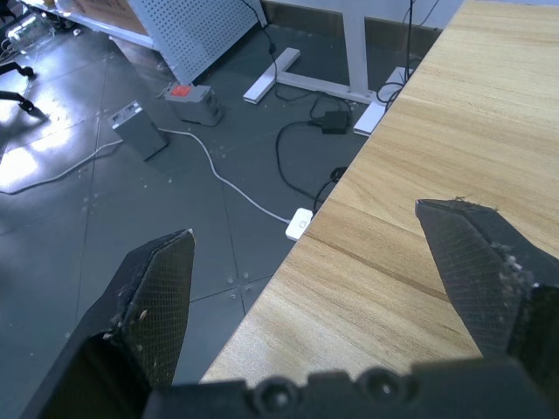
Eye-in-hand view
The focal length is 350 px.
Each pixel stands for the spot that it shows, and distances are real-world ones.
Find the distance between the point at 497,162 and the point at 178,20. About 127.1 centimeters
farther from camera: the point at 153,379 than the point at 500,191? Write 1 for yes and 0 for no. 0
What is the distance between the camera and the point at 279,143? About 113.0 centimeters
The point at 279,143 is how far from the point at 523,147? About 96.7 centimeters
